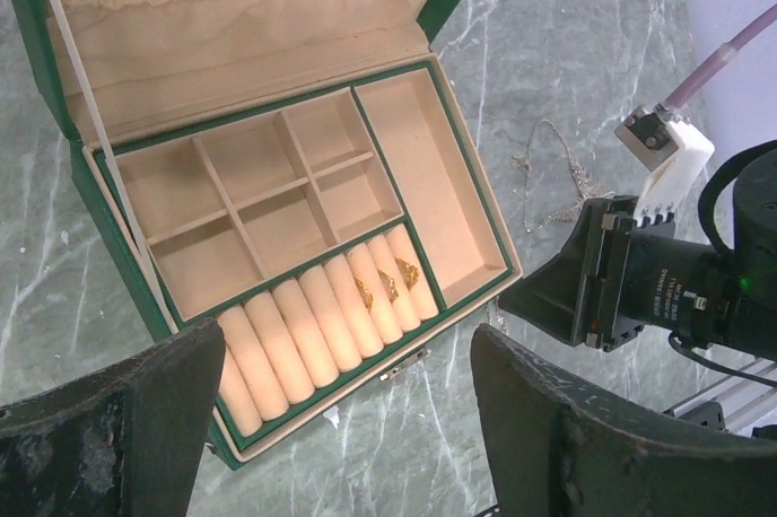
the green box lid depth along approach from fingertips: 8.8 cm
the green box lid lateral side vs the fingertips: left
